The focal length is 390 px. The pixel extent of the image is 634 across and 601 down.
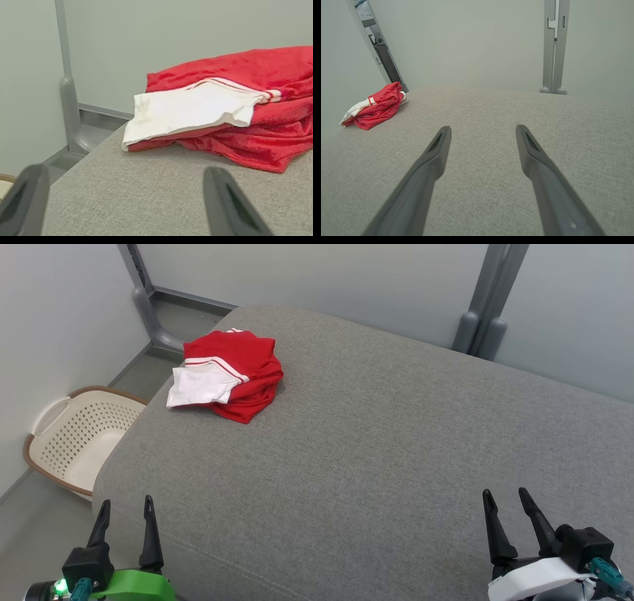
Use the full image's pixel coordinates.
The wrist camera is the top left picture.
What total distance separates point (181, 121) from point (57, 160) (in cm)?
60.5

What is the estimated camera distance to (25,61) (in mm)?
743

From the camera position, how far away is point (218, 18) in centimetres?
88.3

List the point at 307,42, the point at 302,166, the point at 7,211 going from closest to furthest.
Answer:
the point at 7,211
the point at 302,166
the point at 307,42

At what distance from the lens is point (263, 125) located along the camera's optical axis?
0.351m

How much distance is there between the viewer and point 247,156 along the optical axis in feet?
1.127

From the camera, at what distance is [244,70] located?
41.4cm

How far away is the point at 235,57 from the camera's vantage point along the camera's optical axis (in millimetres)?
434

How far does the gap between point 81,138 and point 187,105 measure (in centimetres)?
59.1

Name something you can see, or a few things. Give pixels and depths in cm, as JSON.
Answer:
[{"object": "garment", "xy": [242, 107], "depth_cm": 33.5}]

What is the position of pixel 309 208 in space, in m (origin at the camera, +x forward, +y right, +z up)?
(0.293, 0.112, -0.067)

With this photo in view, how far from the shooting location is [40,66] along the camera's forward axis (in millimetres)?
781

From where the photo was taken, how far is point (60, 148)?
2.900 feet

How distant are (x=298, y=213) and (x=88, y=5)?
2.754 feet

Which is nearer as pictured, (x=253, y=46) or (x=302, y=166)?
(x=302, y=166)

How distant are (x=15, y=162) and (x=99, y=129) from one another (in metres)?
0.387

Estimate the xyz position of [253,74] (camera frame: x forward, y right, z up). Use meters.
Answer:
(0.403, 0.095, 0.041)
